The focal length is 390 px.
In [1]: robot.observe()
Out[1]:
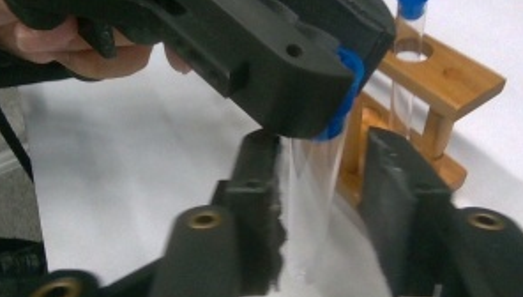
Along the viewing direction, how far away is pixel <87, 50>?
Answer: 15.3 cm
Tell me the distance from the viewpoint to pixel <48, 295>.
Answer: 5.7 cm
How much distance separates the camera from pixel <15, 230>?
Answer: 107.9 cm
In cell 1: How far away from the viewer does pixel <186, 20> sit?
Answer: 8.0 cm
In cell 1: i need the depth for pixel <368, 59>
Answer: 8.5 cm
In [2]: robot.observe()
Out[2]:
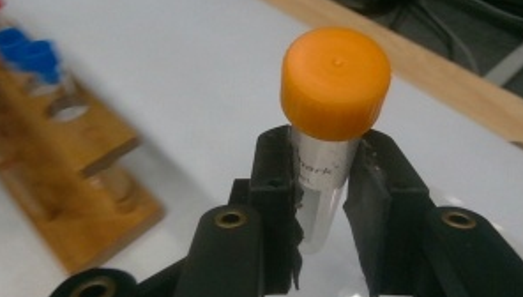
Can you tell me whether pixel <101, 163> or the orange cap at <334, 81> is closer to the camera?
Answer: the orange cap at <334, 81>
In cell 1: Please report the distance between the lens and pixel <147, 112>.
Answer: 32.4 cm
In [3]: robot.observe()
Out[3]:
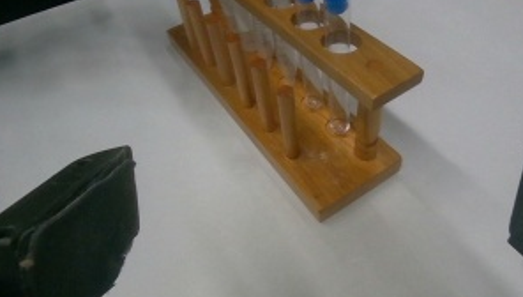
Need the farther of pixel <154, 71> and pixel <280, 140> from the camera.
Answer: pixel <154, 71>
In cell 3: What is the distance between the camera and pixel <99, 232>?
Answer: 7.4 cm
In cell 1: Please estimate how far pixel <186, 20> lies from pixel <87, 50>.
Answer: 9.0 cm
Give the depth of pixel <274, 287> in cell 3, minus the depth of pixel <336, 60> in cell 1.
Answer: 14.2 cm
